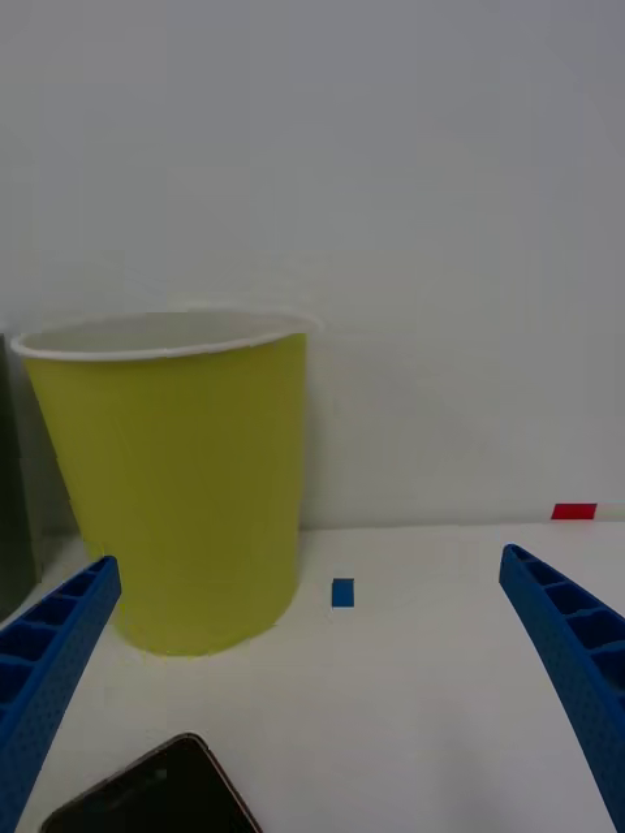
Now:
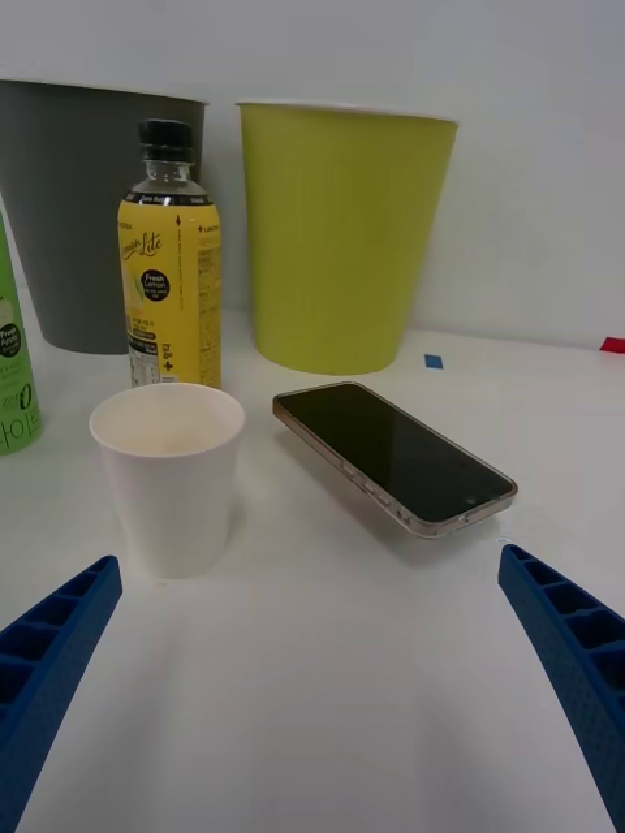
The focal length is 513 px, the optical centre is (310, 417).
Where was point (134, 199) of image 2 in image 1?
out of view
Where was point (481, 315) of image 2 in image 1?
[402, 501]
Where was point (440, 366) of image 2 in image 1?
[351, 599]
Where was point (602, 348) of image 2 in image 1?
[553, 516]
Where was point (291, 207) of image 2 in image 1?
[95, 468]
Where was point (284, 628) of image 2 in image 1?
out of view
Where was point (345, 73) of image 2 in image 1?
[182, 266]
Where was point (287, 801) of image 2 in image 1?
out of view
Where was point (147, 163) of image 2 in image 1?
out of view
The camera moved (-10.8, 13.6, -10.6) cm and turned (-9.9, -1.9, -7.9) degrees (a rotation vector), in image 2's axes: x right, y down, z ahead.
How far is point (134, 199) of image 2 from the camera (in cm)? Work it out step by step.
Same point in image 1: out of view, so can't triangulate
Depth by eye ≈ 29.9 cm
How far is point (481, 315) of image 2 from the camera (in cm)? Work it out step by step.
Same point in image 1: (402, 501)
Lens distortion: small
Corrected for the turn = (402, 501) rotated by (9.9, 1.9, 7.9) degrees = (412, 425)
Parallax in y = 425 - 315 = 110 px
Pixels from centre = 425 - 417 = 8 px
Depth = (focal length * move down - pixels from centre * move ahead) / parallax = (513 * 13.6 - 8 * (-10.6)) / 110 = (6976.8 - (-84.8)) / 110 = 7061.6 / 110 = 64.2 cm
